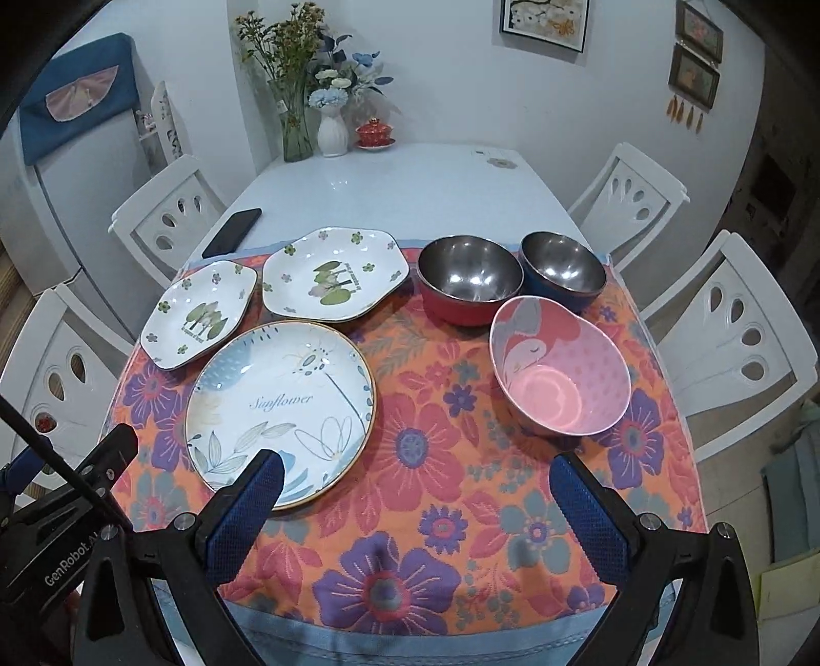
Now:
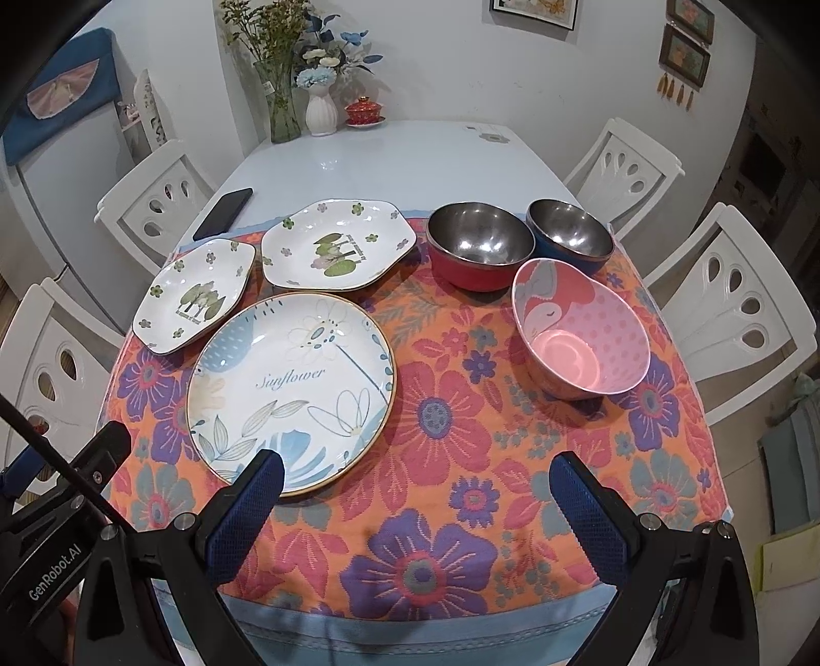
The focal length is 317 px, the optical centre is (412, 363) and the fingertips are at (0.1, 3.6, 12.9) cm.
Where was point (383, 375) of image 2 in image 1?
[364, 405]
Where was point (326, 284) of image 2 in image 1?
[321, 313]
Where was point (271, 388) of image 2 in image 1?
[263, 410]
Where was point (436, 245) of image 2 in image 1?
[424, 280]
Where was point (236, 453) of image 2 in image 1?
[228, 467]
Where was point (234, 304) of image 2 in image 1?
[235, 326]
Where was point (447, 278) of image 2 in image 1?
[435, 312]
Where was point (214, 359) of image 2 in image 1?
[213, 378]
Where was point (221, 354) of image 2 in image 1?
[220, 374]
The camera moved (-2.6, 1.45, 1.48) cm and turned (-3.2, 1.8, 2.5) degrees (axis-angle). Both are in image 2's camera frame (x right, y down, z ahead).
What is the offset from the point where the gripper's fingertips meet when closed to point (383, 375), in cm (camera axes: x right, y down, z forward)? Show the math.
Same point in image 1: (364, 405)
Lens distortion: small
Without the rotation = (364, 405) rotated by (3.2, -1.8, -2.5) degrees = (356, 390)
Disparity in x = 356 - 383 = -27 px
Pixels from centre = 356 - 412 = -56 px
Depth = (focal length × move right - pixels from centre × move ahead) / disparity = (317 × (-2.6) - (-56) × 1.48) / (-27) = (-824.2 - (-82.88)) / (-27) = -741.32 / (-27) = 27.5 cm
Right of the camera = (x - centre x) × depth / focal length = (383 - 412) × 27.5 / 317 = -2.5 cm
Down from the camera = (y - centre y) × depth / focal length = (375 - 363) × 27.5 / 317 = 1.0 cm
Offset = (right, down, depth) - fingertips = (-2.5, 1.0, 27.5) - (0.1, 3.6, 12.9) = (-2.6, -2.6, 14.6) cm
Between the fingers? no
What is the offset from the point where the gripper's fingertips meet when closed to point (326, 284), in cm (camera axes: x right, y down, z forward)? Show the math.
Same point in image 1: (321, 313)
Lens distortion: small
Without the rotation = (321, 313) rotated by (3.2, -1.8, -2.5) degrees = (307, 298)
Disparity in x = 307 - 326 = -19 px
Pixels from centre = 307 - 412 = -105 px
Depth = (focal length × move right - pixels from centre × move ahead) / disparity = (317 × (-2.6) - (-105) × 1.48) / (-19) = (-824.2 - (-155.4)) / (-19) = -668.8 / (-19) = 35.2 cm
Right of the camera ≈ -10.0 cm
Down from the camera ≈ -9.2 cm
Offset = (right, down, depth) - fingertips = (-10.0, -9.2, 35.2) - (0.1, 3.6, 12.9) = (-10.1, -12.8, 22.3) cm
Between the fingers? no
